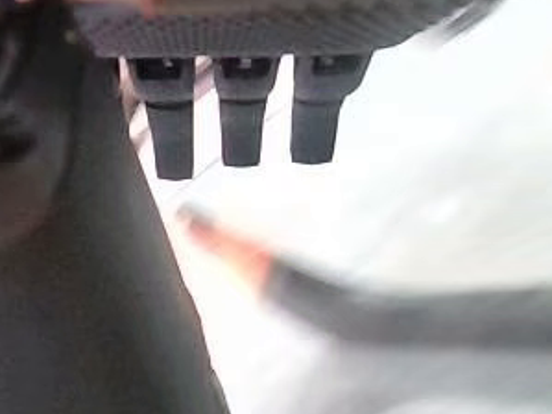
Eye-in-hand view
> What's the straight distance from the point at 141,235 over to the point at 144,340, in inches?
0.5 inches
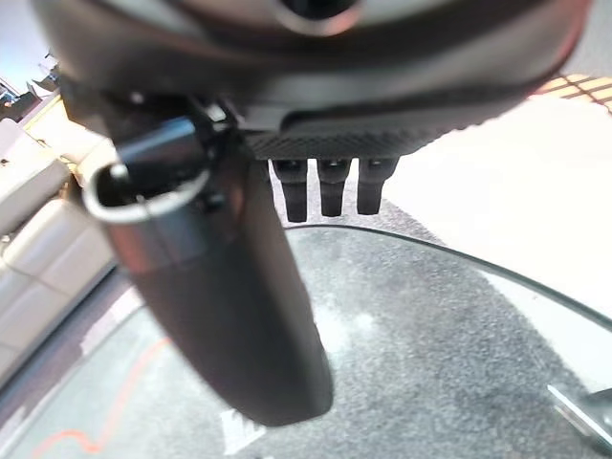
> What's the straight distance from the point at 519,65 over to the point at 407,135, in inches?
0.8 inches
